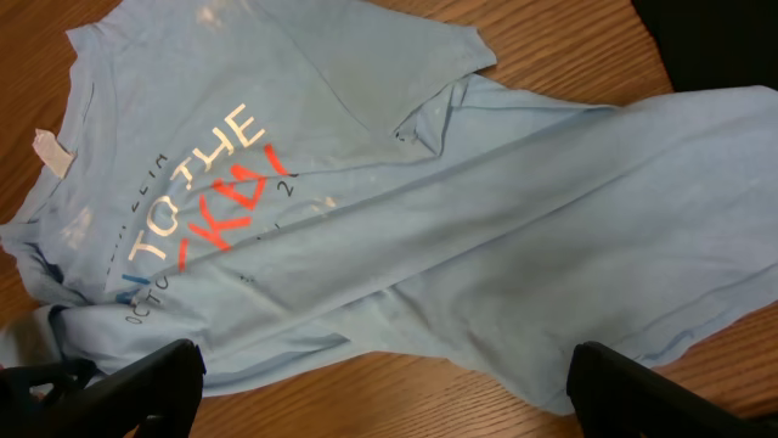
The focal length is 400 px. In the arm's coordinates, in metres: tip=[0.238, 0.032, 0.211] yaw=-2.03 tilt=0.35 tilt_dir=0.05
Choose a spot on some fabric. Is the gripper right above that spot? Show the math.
Fabric: at (325, 205)
Where the gripper would land: (437, 228)
Gap right in the picture ~ -0.093 m
Gap up in the picture ~ 0.017 m
Picture right, in the arm's axes = (cos(yaw), sin(yaw)) = (cos(-2.03), sin(-2.03)) = (-0.443, -0.896)
Picture up, in the arm's axes = (-sin(yaw), cos(yaw)) = (0.896, -0.443)
Move = gap right * picture right + gap up * picture up = -0.093 * (-0.443, -0.896) + 0.017 * (0.896, -0.443) = (0.056, 0.076) m
Goal = tip + move = (0.238, 0.032) + (0.056, 0.076) = (0.294, 0.108) m
Distance to move = sqrt(0.056**2 + 0.076**2) = 0.094 m
Lined up (within 0.02 m)? 0.094 >= 0.02, so no
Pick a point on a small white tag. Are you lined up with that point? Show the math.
Small white tag: at (57, 158)
Where the gripper would land: (437, 228)
Gap right in the picture ~ -0.367 m
Gap up in the picture ~ 0.056 m
Picture right, in the arm's axes = (cos(yaw), sin(yaw)) = (cos(-2.03), sin(-2.03)) = (-0.443, -0.896)
Picture up, in the arm's axes = (-sin(yaw), cos(yaw)) = (0.896, -0.443)
Move = gap right * picture right + gap up * picture up = -0.367 * (-0.443, -0.896) + 0.056 * (0.896, -0.443) = (0.213, 0.304) m
Goal = tip + move = (0.238, 0.032) + (0.213, 0.304) = (0.451, 0.336) m
Distance to move = sqrt(0.213**2 + 0.304**2) = 0.371 m
Lined up (within 0.02 m)? 0.371 >= 0.02, so no
